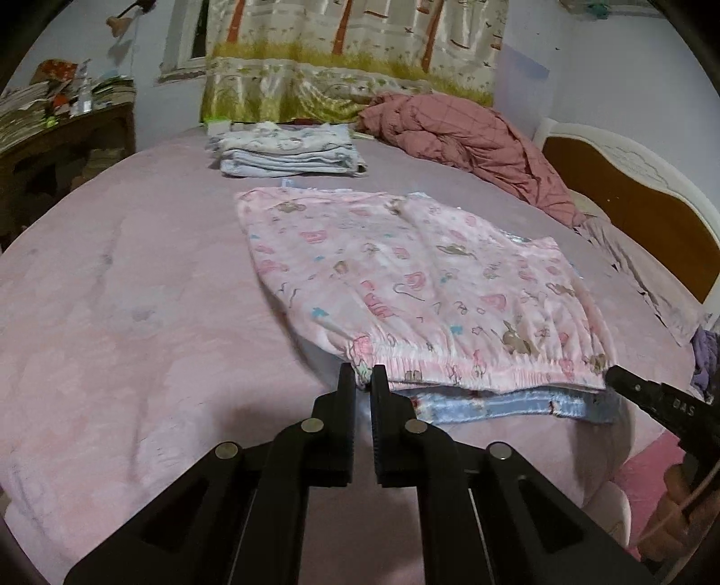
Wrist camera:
What depth does the camera see the spot at column 560, row 198 at?
=> ~0.754 meters
Where in the image can you see a blue garment? Don't guess: give missing if it isn't shown.
=> column 509, row 407
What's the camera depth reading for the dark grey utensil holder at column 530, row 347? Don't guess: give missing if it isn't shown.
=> missing
